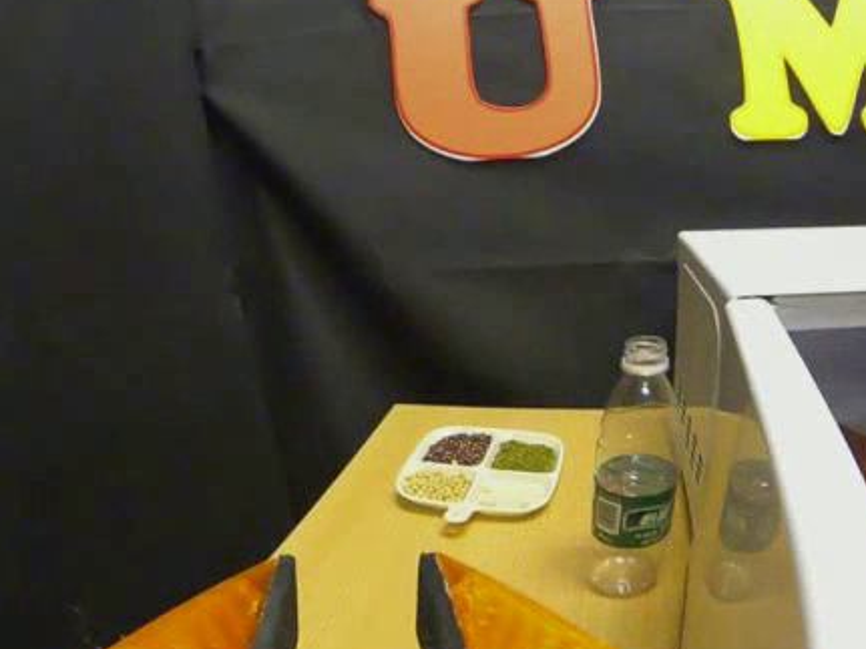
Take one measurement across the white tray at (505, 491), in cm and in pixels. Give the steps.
True size: about 15.1 cm
Edge pixels: (396, 474), (559, 474)
Size in pixels = 559 - 396 = 163 px
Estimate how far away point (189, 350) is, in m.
0.784
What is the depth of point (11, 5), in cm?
58.0
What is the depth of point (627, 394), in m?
0.366
